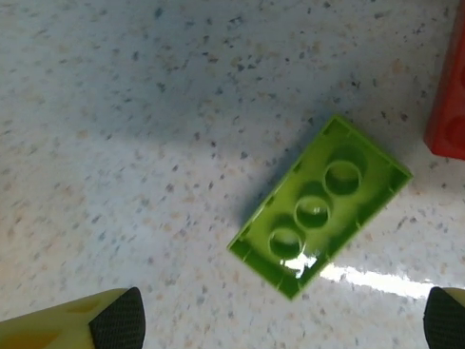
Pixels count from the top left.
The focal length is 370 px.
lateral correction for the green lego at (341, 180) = right
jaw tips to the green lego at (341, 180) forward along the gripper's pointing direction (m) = 0.042
